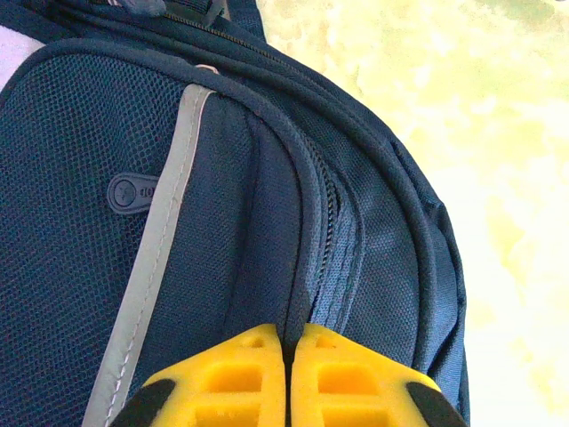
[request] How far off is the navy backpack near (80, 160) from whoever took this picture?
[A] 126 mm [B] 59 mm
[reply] A
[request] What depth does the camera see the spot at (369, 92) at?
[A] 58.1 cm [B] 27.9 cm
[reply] B
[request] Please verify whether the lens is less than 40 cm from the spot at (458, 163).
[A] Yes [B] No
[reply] A
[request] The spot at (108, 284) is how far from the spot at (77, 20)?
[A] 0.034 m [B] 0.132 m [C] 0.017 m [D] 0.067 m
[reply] B
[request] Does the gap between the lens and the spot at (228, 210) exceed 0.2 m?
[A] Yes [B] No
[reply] B
